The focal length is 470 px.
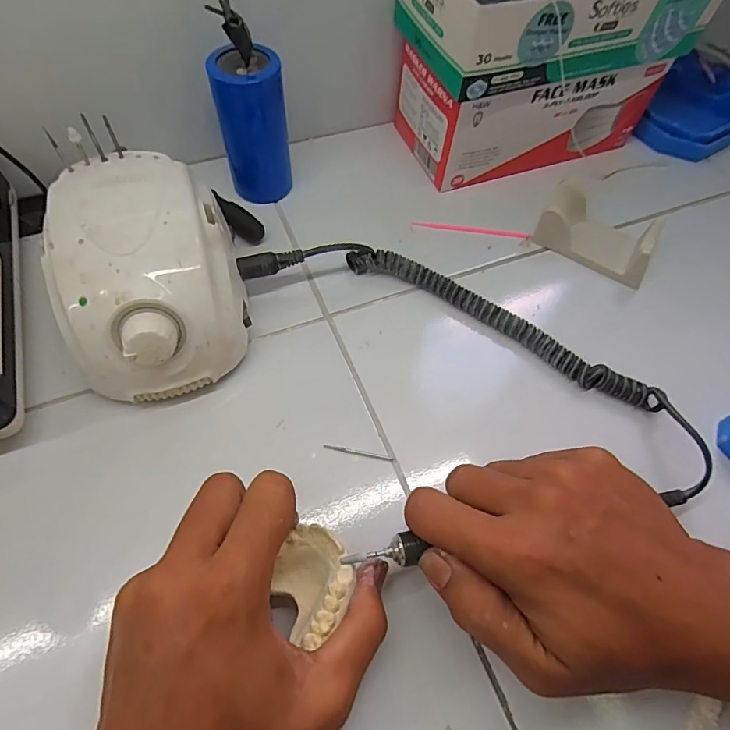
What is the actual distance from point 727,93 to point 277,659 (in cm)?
57.6

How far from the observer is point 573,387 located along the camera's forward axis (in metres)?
0.32

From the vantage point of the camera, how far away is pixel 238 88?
321 mm

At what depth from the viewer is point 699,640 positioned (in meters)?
0.19

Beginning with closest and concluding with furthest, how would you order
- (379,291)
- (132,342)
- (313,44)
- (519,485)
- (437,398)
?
1. (519,485)
2. (132,342)
3. (437,398)
4. (379,291)
5. (313,44)

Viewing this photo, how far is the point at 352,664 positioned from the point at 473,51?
0.35 meters

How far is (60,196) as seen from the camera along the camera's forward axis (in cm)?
28.0

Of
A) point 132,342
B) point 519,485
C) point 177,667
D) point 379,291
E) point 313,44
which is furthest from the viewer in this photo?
point 313,44

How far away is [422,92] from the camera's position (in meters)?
0.38

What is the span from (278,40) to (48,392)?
1.388 feet

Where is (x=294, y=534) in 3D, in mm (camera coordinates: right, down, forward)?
(-36, 86, 238)

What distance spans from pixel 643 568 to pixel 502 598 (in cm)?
6.1

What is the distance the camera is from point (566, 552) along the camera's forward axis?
198mm

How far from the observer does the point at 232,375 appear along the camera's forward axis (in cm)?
31.7

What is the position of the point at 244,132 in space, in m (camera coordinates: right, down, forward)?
(-0.088, -0.170, 0.346)

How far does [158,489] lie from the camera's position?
301mm

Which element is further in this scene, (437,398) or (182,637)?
(437,398)

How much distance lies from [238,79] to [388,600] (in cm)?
33.9

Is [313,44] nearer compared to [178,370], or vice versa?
[178,370]

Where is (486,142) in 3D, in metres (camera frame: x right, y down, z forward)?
(0.097, -0.177, 0.377)

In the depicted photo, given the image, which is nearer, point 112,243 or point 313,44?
point 112,243

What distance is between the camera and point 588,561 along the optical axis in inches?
7.81

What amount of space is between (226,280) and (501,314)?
188 millimetres
